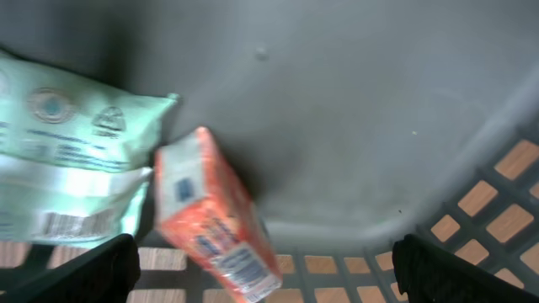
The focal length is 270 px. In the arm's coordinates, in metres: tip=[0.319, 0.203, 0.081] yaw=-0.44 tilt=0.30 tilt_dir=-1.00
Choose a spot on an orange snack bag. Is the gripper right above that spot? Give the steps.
Orange snack bag: pixel (206, 213)
Going straight down, the gripper lands at: (238, 148)
Error right in the picture ≈ -0.019 m
Error up in the picture ≈ 0.009 m (measured parallel to the ground, though from here the point appears below the landing spot)
Picture right, in the arm's axes = (cos(yaw), sin(yaw)) = (cos(-0.44), sin(-0.44)) = (0.905, -0.426)
Picture up, in the arm's axes = (-sin(yaw), cos(yaw)) = (0.426, 0.905)
Move = error right × picture right + error up × picture up = -0.019 × (0.905, -0.426) + 0.009 × (0.426, 0.905) = (-0.013, 0.016) m
Target = tip + move = (0.319, 0.203) + (-0.013, 0.016) = (0.306, 0.219) m
Distance to move = √((-0.013)² + 0.016²) = 0.021 m
Lined up (within 0.02 m)? 0.021 ≥ 0.02, so no
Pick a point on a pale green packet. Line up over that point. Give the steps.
Pale green packet: pixel (77, 124)
Going straight down, the gripper lands at: (238, 148)
Error right in the picture ≈ -0.058 m
Error up in the picture ≈ 0.036 m
Picture right, in the arm's axes = (cos(yaw), sin(yaw)) = (cos(-0.44), sin(-0.44)) = (0.905, -0.426)
Picture up, in the arm's axes = (-sin(yaw), cos(yaw)) = (0.426, 0.905)
Move = error right × picture right + error up × picture up = -0.058 × (0.905, -0.426) + 0.036 × (0.426, 0.905) = (-0.037, 0.057) m
Target = tip + move = (0.319, 0.203) + (-0.037, 0.057) = (0.282, 0.260) m
Distance to move = √((-0.037)² + 0.057²) = 0.068 m
Lined up to begin with (within 0.02 m)? 0.068 ≥ 0.02, so no
